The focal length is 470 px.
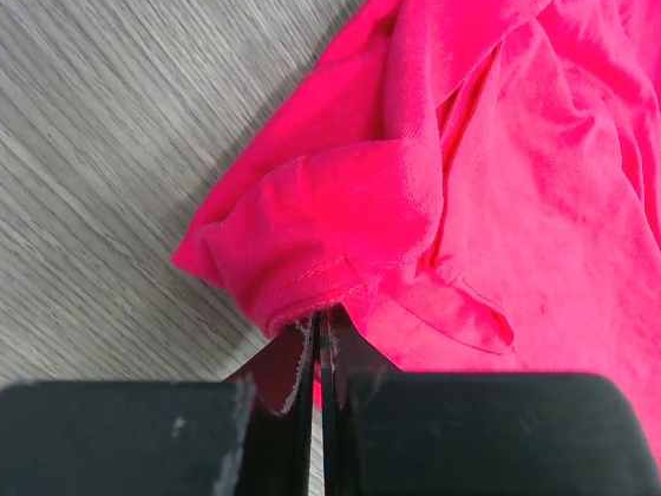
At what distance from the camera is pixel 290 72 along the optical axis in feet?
0.549

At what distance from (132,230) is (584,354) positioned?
27.8 cm

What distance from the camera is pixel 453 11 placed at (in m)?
0.181

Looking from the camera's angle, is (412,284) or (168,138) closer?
(168,138)

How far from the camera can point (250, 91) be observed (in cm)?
15.9

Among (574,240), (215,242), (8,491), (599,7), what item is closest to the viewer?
(8,491)

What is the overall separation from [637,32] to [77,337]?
35.5 centimetres

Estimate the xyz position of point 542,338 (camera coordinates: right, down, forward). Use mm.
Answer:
(122, 52, 264)

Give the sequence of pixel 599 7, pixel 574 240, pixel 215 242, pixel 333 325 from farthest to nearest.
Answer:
pixel 574 240, pixel 599 7, pixel 215 242, pixel 333 325

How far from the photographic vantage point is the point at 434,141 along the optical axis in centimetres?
15.9

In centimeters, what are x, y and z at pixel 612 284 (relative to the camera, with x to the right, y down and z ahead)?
(18.5, 2.4, 30.1)

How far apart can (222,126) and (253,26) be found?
3.8 centimetres

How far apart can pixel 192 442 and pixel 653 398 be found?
0.401 m

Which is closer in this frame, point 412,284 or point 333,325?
point 333,325

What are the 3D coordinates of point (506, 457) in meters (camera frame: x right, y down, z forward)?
(0.012, 0.014, 0.031)

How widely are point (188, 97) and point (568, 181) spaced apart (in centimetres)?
21.1

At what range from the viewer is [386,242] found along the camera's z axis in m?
0.145

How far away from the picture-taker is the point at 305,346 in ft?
0.331

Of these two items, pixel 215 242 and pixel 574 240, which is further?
pixel 574 240

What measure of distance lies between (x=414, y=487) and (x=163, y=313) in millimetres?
127

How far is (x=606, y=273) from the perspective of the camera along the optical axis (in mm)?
296

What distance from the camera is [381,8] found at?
17.7 centimetres

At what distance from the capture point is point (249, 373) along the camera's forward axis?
0.281ft
